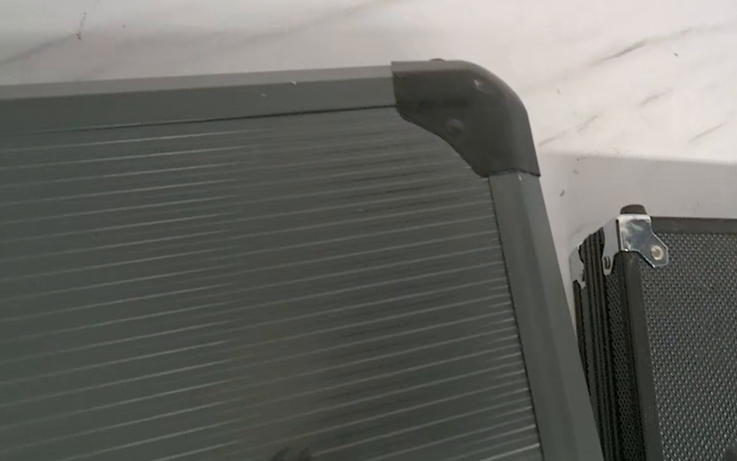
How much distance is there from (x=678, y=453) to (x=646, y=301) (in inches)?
2.07

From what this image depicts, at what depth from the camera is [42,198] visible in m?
0.170

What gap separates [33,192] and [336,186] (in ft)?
0.272

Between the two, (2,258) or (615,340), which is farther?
(615,340)

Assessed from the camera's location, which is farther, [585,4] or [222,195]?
[585,4]

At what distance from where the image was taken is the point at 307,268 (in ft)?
0.541

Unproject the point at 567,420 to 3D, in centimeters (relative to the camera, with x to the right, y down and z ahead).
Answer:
(6.0, 5.3, 14.7)

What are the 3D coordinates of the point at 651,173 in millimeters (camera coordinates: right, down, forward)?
(165, -30, 268)

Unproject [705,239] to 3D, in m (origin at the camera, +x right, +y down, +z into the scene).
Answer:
(0.146, 0.005, 0.196)

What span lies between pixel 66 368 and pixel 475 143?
12.8 centimetres

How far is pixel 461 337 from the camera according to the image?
6.20 inches

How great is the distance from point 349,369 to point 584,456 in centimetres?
7.3

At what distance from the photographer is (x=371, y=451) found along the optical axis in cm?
15.1

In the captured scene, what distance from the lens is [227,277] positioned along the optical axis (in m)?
0.165

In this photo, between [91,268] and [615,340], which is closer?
[91,268]

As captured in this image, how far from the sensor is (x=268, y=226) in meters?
0.168

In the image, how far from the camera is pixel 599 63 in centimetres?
28.5

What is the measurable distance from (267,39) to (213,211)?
0.485 feet

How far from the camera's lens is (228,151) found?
174 mm

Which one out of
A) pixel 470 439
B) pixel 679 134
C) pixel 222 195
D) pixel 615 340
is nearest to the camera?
pixel 470 439

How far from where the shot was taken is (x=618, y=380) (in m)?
0.190

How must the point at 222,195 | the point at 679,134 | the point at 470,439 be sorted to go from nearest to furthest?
1. the point at 470,439
2. the point at 222,195
3. the point at 679,134
